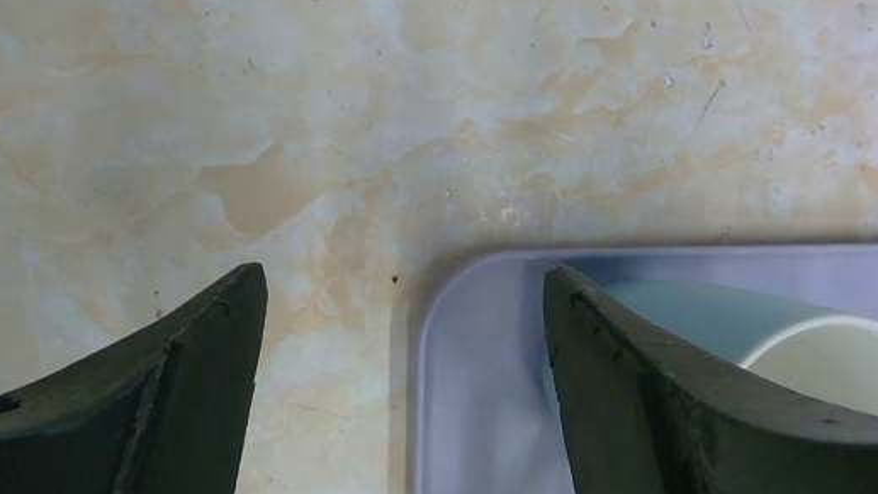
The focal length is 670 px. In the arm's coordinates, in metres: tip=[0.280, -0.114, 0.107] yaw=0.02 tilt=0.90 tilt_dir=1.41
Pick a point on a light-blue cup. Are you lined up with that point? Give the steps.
Light-blue cup: at (851, 360)
Where the gripper would land if lowered vertically: (351, 255)
Offset right in the image ≈ 0.127 m
Offset up in the image ≈ -0.026 m
Image right, in the arm's axes = (cos(yaw), sin(yaw)) = (cos(0.02), sin(0.02)) = (1.000, 0.020)
Image up, in the arm's axes = (-sin(yaw), cos(yaw)) = (-0.020, 1.000)
Move = offset right · image right + offset up · image up = 0.127 · (1.000, 0.020) + (-0.026) · (-0.020, 1.000) = (0.128, -0.023) m
New position = tip + move = (0.280, -0.114) + (0.128, -0.023) = (0.408, -0.137) m
Distance to move = √(0.128² + (-0.023)²) = 0.130 m
Lined up (within 0.02 m)? 0.130 ≥ 0.02, so no
